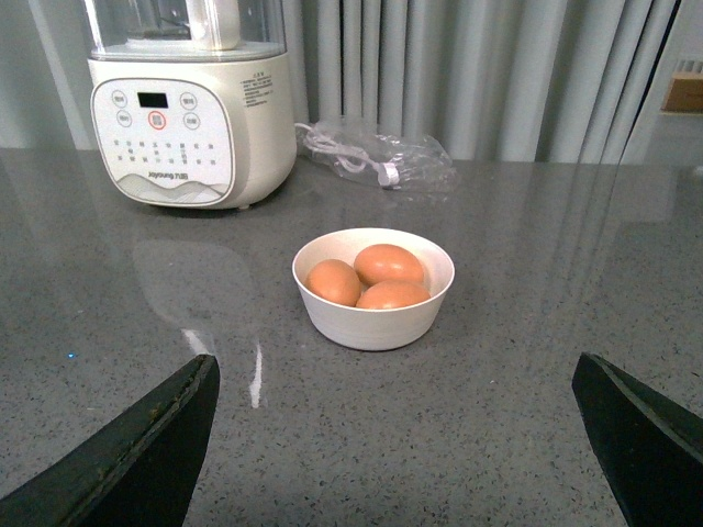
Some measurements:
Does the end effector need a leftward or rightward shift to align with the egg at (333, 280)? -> left
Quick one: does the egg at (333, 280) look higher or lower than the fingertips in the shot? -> higher
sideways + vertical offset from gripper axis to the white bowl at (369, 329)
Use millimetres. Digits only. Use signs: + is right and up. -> (3, -109)
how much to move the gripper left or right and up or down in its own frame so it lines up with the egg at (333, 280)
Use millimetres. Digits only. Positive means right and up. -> (-22, -96)
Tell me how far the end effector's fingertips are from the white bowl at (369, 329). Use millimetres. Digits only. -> 189
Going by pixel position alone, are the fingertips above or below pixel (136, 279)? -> below
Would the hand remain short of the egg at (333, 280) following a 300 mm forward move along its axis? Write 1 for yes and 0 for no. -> 0
